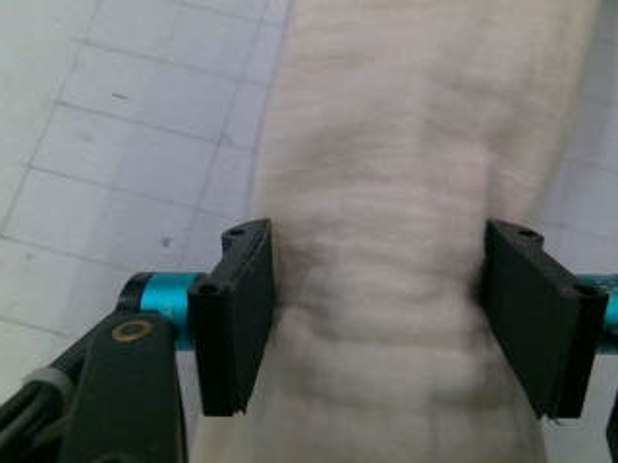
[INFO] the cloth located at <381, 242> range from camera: 8 centimetres
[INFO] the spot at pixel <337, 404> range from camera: 8 centimetres
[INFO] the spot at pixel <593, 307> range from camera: 6 centimetres
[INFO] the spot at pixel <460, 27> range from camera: 9 centimetres
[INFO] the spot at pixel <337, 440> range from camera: 8 centimetres
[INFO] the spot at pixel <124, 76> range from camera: 12 centimetres
